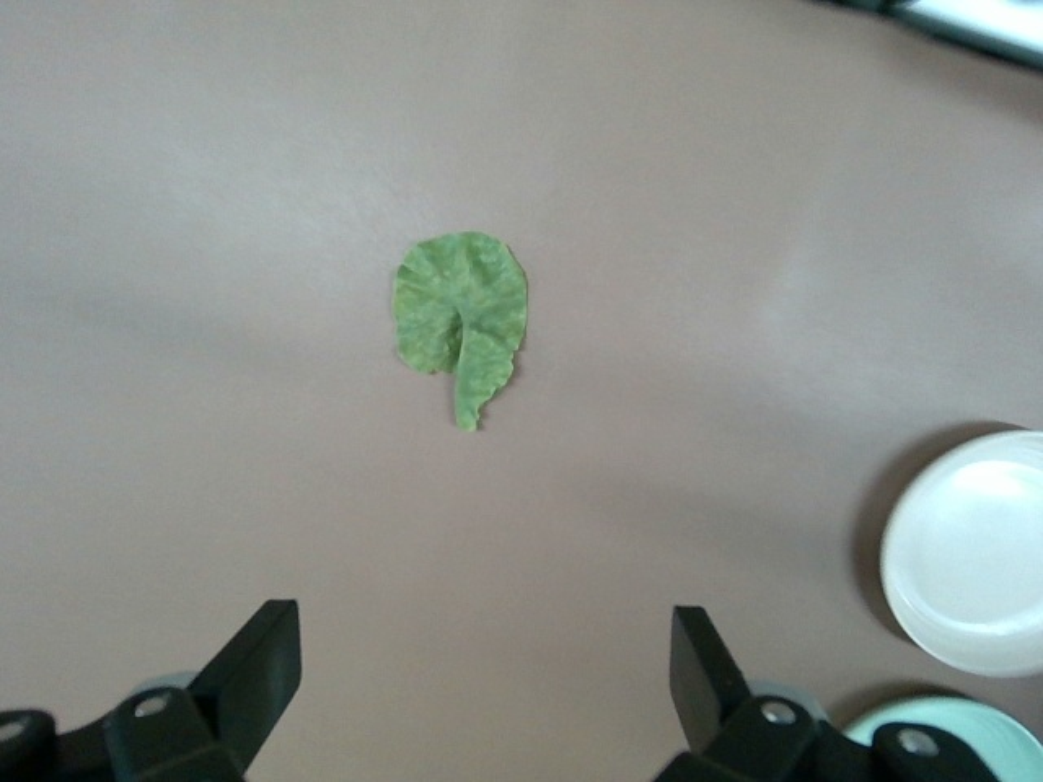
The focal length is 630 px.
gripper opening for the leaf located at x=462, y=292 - 9.8 cm
